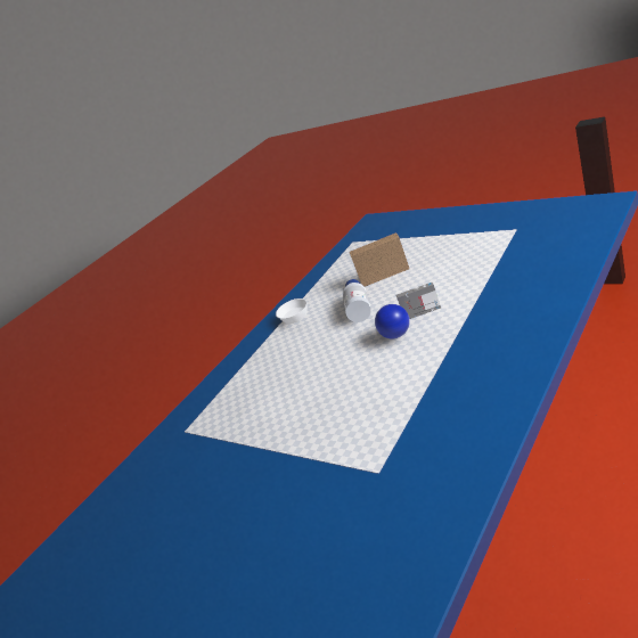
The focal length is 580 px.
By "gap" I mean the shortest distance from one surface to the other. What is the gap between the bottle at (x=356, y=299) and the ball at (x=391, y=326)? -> 6 cm
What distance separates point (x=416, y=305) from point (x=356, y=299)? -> 11 cm
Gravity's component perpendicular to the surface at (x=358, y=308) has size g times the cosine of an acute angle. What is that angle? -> 90 degrees
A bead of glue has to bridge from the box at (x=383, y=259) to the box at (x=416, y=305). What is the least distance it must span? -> 16 cm
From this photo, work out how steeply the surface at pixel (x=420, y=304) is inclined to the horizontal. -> 90 degrees
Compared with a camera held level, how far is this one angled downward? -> 29 degrees
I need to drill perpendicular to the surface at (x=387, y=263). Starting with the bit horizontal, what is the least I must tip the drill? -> 0 degrees
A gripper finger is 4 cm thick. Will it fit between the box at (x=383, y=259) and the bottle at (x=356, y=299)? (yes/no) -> no
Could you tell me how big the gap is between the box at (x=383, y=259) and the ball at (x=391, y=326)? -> 17 cm
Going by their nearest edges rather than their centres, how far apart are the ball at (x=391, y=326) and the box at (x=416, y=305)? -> 1 cm
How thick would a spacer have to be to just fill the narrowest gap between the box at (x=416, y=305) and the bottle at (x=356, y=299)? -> 6 cm
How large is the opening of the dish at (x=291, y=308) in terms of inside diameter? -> 6 cm
